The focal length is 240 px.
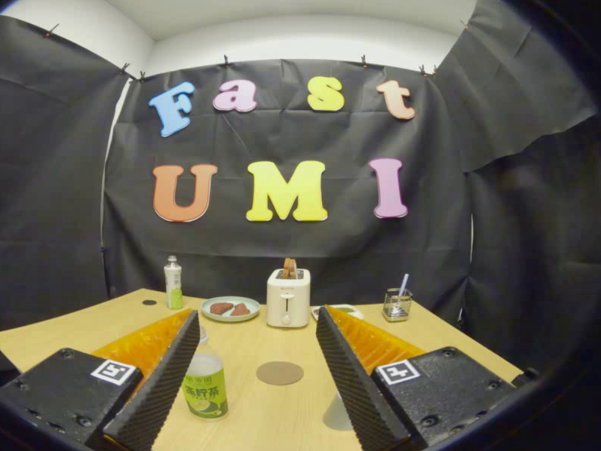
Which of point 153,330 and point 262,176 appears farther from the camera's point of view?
point 262,176

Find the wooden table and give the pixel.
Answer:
(255, 428)

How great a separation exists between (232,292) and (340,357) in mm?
896

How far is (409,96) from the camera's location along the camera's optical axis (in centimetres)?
104.0

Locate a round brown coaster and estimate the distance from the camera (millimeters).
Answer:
(279,372), 382 millimeters

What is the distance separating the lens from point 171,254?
35.41 inches

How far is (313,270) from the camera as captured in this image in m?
0.955

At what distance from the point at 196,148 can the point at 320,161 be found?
558 mm

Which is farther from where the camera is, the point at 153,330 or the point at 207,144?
the point at 207,144

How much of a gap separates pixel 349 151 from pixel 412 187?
1.113 feet

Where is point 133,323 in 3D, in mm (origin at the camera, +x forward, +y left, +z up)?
(505, 446, -325)

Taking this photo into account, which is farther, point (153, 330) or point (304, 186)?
point (304, 186)

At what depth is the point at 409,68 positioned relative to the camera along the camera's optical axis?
3.594ft

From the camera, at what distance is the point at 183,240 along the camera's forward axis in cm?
91.5

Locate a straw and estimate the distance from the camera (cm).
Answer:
[404,283], 72.6 cm

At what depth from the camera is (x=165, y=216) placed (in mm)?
918

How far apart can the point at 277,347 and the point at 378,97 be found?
1.276 m

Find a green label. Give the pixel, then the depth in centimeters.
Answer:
(204, 385), 20.1 centimeters

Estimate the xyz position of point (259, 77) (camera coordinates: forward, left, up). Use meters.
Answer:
(1.011, 0.175, 0.870)

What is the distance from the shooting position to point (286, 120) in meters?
0.996

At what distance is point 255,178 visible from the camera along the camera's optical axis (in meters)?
0.986
